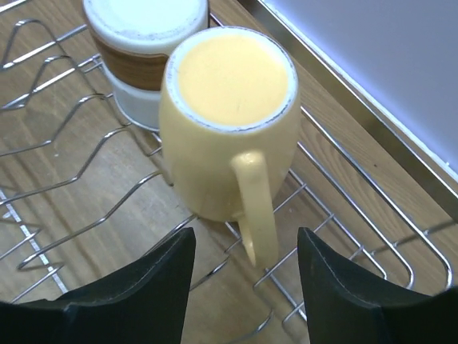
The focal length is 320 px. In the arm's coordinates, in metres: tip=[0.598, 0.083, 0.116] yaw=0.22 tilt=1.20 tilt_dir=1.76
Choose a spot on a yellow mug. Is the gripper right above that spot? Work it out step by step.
Yellow mug: at (229, 104)
Where the gripper would land: (241, 250)
Offset right in the image ≈ -0.009 m
Offset up in the image ≈ 0.047 m
Image right, in the arm's axes = (cos(yaw), sin(yaw)) = (cos(0.22), sin(0.22)) = (0.976, 0.218)
Image up, in the arm's axes = (-sin(yaw), cos(yaw)) = (-0.218, 0.976)
Move = offset right · image right + offset up · image up = -0.009 · (0.976, 0.218) + 0.047 · (-0.218, 0.976) = (-0.019, 0.044) m
Target = tip + move = (0.598, 0.083) + (-0.019, 0.044) = (0.579, 0.127) m
Length of the move = √((-0.019)² + 0.044²) = 0.048 m
Lined up (within 0.02 m)? 0.048 ≥ 0.02, so no
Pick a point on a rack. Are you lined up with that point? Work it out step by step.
Rack: at (37, 259)
Where the gripper would land: (241, 250)
Offset right in the image ≈ -0.151 m
Offset up in the image ≈ 0.000 m
Image right, in the arm's axes = (cos(yaw), sin(yaw)) = (cos(0.22), sin(0.22)) = (0.976, 0.218)
Image up, in the arm's axes = (-sin(yaw), cos(yaw)) = (-0.218, 0.976)
Move = offset right · image right + offset up · image up = -0.151 · (0.976, 0.218) + 0.000 · (-0.218, 0.976) = (-0.147, -0.033) m
Target = tip + move = (0.598, 0.083) + (-0.147, -0.033) = (0.451, 0.050) m
Length of the move = √((-0.147)² + (-0.033)²) = 0.151 m
Lined up (within 0.02 m)? 0.151 ≥ 0.02, so no
